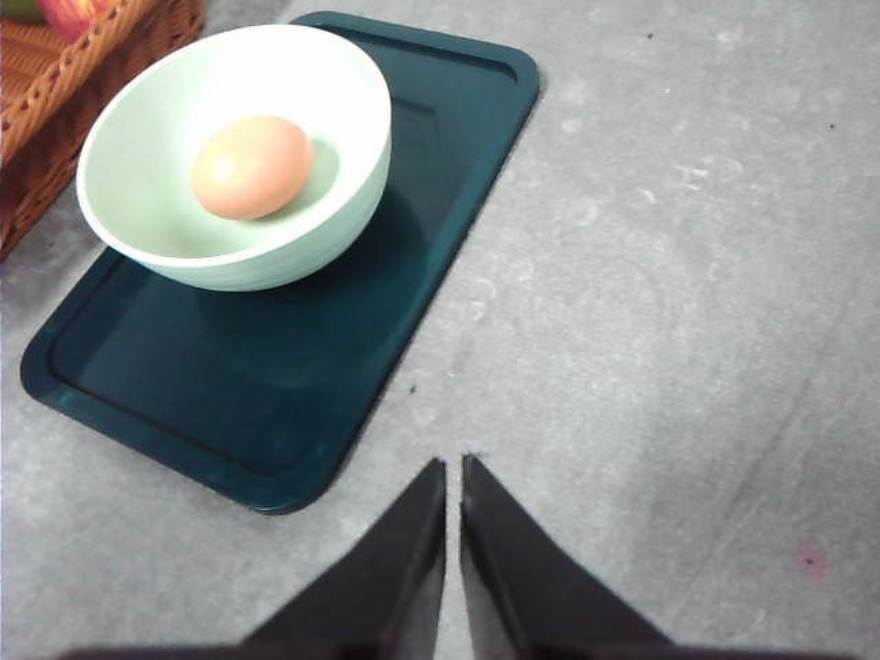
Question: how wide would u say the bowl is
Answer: approx. 0.128 m

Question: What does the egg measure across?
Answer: approx. 0.056 m

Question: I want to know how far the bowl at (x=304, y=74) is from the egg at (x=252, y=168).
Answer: approx. 0.055 m

